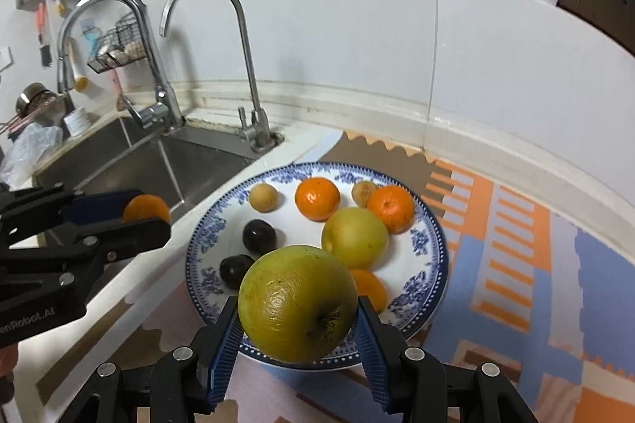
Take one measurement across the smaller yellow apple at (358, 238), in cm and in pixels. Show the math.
Real size ≈ 4.7 cm
Edges: (330, 217), (382, 257)
Apparent size = sqrt((382 - 330)^2 + (257 - 217)^2) = 66 px
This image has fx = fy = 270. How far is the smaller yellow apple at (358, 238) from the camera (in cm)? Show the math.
Distance from the camera = focal length * real size / apparent size = 270 * 4.7 / 66 = 19.2 cm
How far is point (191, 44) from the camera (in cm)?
45.4
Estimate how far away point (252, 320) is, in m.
0.098
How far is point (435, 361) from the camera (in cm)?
7.0
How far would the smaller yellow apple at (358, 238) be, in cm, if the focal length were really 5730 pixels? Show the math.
Distance from the camera = focal length * real size / apparent size = 5730 * 4.7 / 66 = 408.0 cm
